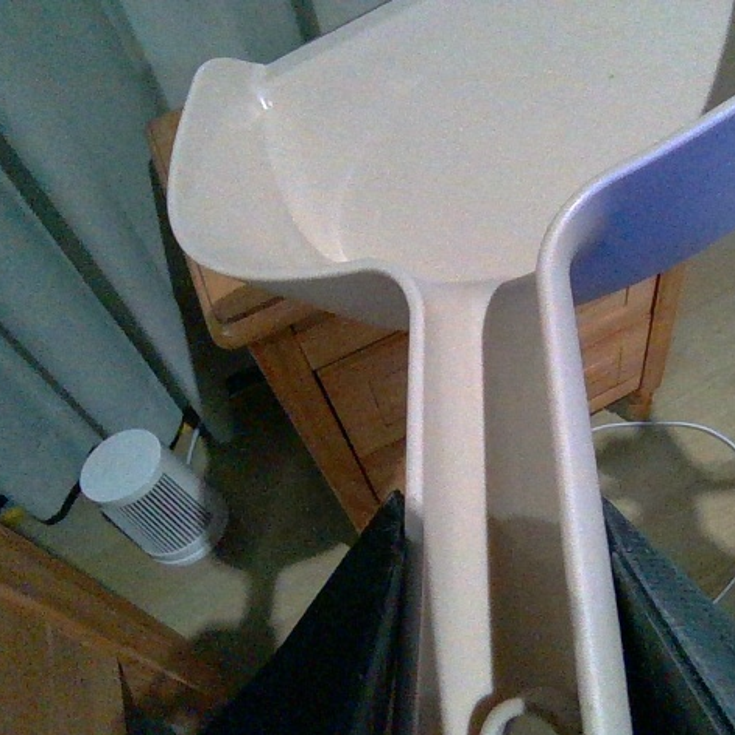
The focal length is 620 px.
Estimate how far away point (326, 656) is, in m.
0.066
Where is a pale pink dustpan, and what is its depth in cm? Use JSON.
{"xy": [457, 140], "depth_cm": 22.5}
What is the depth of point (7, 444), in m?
0.817
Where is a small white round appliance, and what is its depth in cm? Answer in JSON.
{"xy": [151, 494], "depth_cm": 77.3}
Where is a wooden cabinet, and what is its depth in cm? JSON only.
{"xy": [334, 390], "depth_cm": 55.7}
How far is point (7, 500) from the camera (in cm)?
90.7
